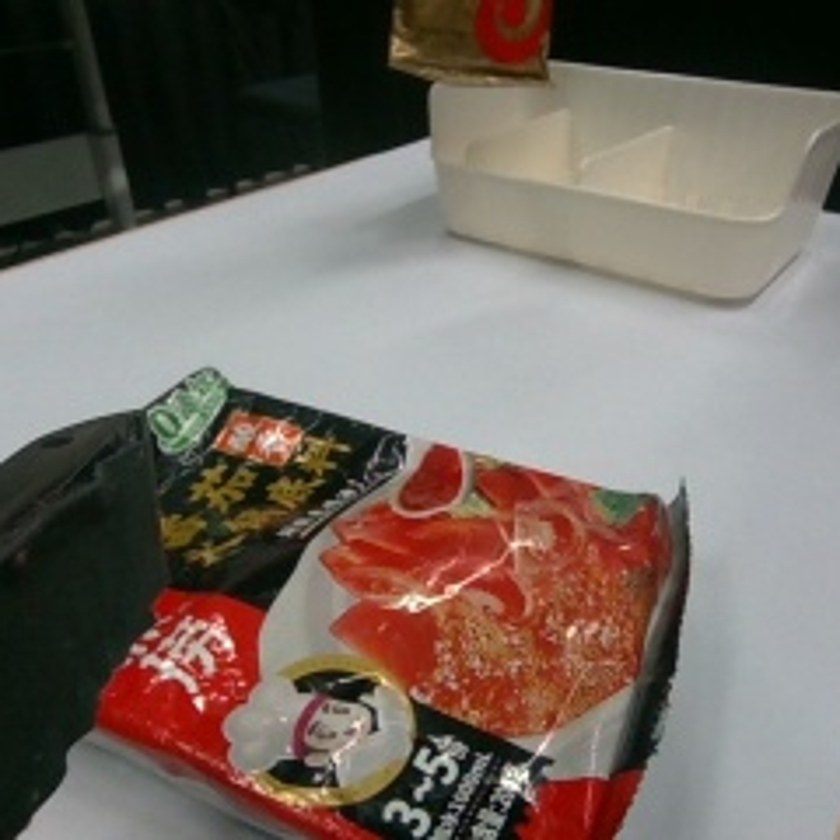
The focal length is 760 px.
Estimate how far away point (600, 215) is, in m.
0.43
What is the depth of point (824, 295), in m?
0.44
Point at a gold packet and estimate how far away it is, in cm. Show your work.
Location: (470, 43)
Opposite edges: (393, 42), (547, 42)
Apparent size = 547 - 393 = 154 px
Real size ≈ 8.5 cm
Distance from the camera = focal length × real size / apparent size = 760 × 8.5 / 154 = 41.9 cm
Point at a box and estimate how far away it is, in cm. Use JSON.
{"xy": [645, 176], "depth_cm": 50.6}
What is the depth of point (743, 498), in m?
0.29
